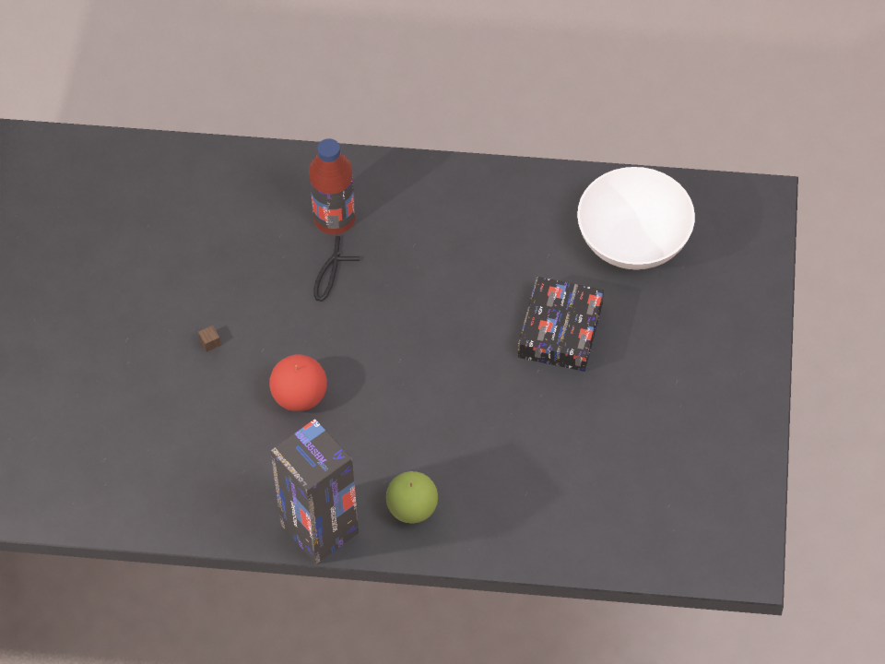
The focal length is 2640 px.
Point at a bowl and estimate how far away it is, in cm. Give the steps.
Position in the image: (635, 218)
Edges: (597, 179), (674, 256)
Size in pixels = sqrt((674 - 597)^2 + (256 - 179)^2) = 109 px
Real size: about 15.2 cm
Distance from the camera = focal length * real size / size in pixels = 2640 * 15.2 / 109 = 368.1 cm
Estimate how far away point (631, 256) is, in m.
3.657
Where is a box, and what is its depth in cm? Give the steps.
Position in the image: (560, 324)
Edges: (550, 363), (570, 283)
Size in pixels = sqrt((570 - 550)^2 + (363 - 283)^2) = 82 px
Real size: about 11.8 cm
Distance from the camera = focal length * real size / size in pixels = 2640 * 11.8 / 82 = 379.9 cm
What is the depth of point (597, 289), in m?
3.590
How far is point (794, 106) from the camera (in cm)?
475.3
